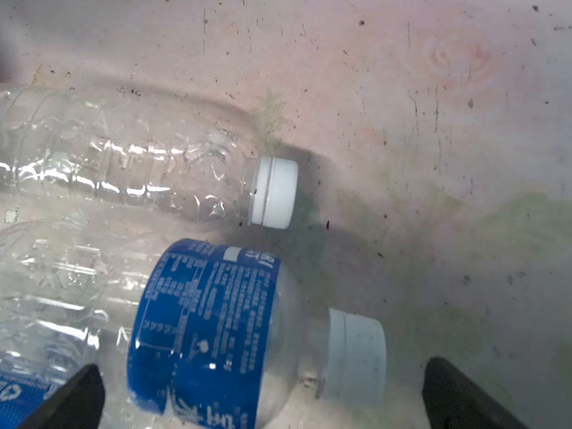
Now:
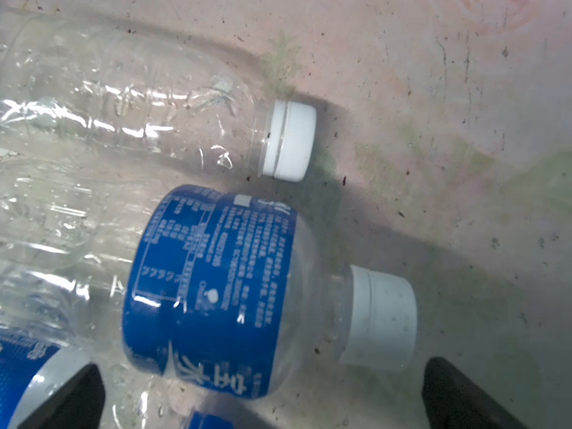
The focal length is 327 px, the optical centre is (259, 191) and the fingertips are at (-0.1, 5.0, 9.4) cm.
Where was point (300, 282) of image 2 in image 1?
[282, 327]
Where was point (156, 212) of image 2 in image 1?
[155, 269]
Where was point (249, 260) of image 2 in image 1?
[235, 313]
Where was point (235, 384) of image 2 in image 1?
[225, 423]
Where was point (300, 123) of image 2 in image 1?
[283, 177]
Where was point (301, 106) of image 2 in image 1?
[285, 162]
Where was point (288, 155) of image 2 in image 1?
[274, 206]
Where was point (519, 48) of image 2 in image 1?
[483, 100]
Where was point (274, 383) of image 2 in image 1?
[260, 422]
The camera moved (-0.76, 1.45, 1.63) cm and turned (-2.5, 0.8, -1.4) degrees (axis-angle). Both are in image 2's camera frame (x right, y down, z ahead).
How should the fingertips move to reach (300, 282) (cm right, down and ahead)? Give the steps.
Same point in image 1: (282, 327)
Lens distortion: small, but non-square pixels can throw off triangulation
Depth ≈ 10.1 cm
Right of the camera ≈ 1.3 cm
Down from the camera ≈ 2.6 cm
Offset = (right, down, depth) − fingertips = (1.3, 2.6, 10.1) − (-0.1, 5.0, 9.4) = (1.4, -2.4, 0.7) cm
Would closing now pinch that exact spot? no
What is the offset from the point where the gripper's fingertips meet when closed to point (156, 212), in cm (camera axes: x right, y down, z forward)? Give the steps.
Same point in image 1: (155, 269)
Lens distortion: small, but non-square pixels can throw off triangulation
Depth ≈ 10.4 cm
Right of the camera = (x − centre x) × depth / focal length = (156 − 259) × 10.4 / 327 = -3.3 cm
Down from the camera = (y − centre y) × depth / focal length = (212 − 191) × 10.4 / 327 = 0.7 cm
Offset = (right, down, depth) − fingertips = (-3.3, 0.7, 10.4) − (-0.1, 5.0, 9.4) = (-3.2, -4.3, 1.0) cm
Would closing now pinch that exact spot? no
